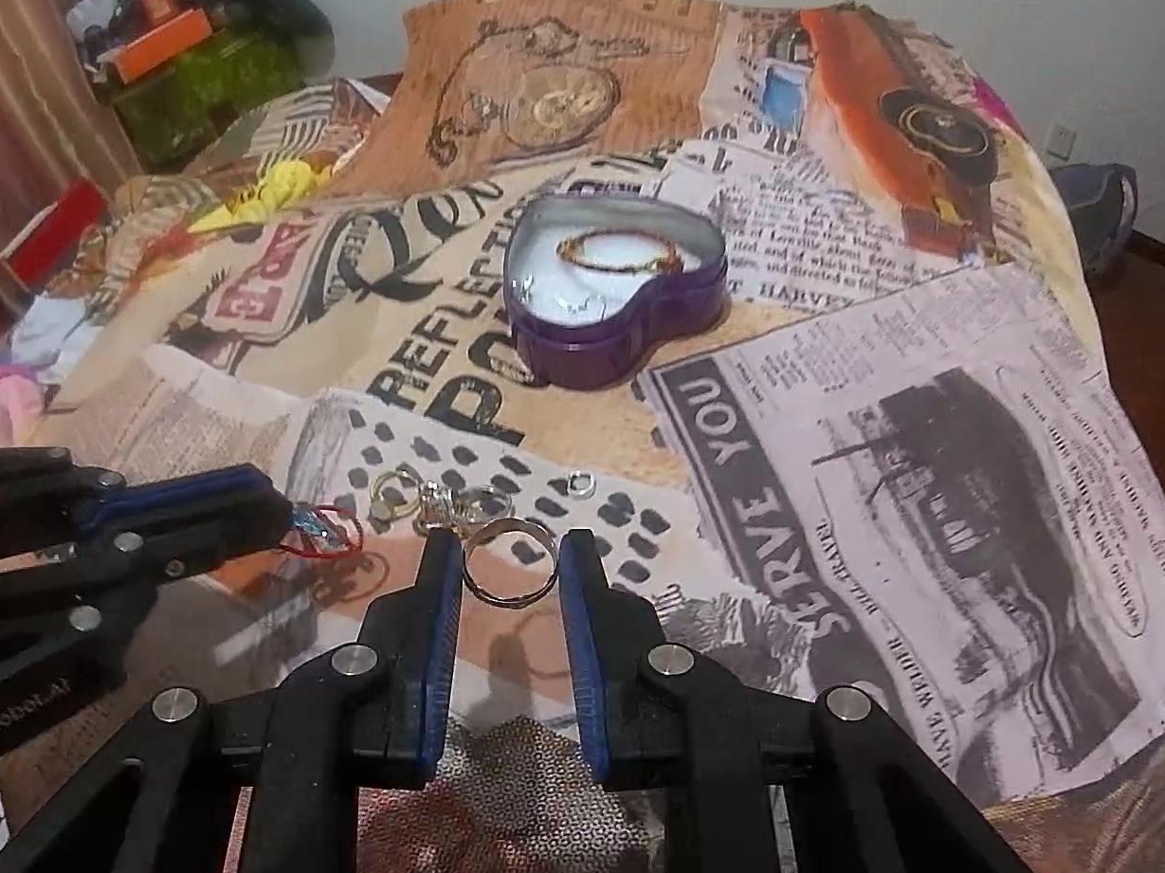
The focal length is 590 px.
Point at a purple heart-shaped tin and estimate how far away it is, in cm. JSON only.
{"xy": [615, 310], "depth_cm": 21.8}
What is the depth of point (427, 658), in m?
0.080
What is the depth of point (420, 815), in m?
0.115
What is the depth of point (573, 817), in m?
0.108
